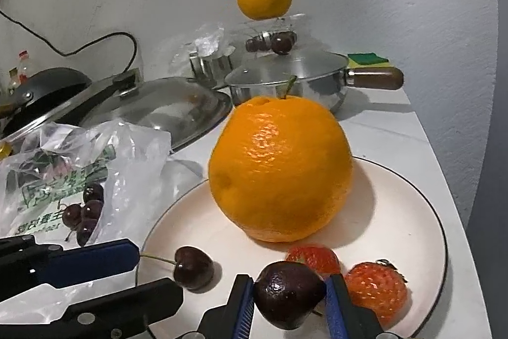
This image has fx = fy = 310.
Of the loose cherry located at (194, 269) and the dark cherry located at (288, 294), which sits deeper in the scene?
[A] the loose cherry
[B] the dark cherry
A
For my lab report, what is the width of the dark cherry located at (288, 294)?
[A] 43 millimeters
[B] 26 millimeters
B
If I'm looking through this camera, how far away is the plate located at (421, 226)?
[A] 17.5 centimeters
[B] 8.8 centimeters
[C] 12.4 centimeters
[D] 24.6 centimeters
A
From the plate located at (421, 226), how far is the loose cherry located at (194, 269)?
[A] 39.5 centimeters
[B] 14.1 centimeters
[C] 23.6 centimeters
B
